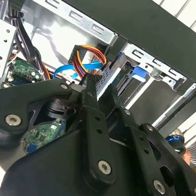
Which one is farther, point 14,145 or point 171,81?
point 171,81

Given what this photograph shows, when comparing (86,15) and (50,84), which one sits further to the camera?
(86,15)

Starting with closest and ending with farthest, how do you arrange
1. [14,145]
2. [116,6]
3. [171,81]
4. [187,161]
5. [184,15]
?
[14,145], [116,6], [171,81], [184,15], [187,161]

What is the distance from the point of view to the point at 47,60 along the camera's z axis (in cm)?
33.3

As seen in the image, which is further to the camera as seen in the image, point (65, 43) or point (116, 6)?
point (65, 43)

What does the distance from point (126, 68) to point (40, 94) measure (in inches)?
5.19

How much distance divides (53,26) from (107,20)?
0.194 meters

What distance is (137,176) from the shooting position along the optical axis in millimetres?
73

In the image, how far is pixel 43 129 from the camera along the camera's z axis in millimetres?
413

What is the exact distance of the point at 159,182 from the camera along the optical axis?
0.230 ft

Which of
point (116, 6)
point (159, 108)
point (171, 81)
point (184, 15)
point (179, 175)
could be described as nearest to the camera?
point (179, 175)

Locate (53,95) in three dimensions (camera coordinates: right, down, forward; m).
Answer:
(-0.027, -0.001, 0.097)

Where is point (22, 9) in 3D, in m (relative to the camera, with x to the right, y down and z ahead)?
(-0.110, -0.128, 0.227)

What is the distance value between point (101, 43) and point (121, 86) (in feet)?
0.462

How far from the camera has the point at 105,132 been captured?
0.274 feet

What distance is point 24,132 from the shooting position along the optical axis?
0.066 m

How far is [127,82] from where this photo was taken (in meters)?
0.197

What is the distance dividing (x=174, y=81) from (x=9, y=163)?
0.609ft

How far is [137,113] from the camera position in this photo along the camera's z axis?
293 mm

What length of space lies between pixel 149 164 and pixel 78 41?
0.934 ft

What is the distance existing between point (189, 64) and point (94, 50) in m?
0.114

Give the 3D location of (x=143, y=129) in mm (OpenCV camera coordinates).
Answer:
(32, 22, 115)

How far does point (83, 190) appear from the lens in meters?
0.059
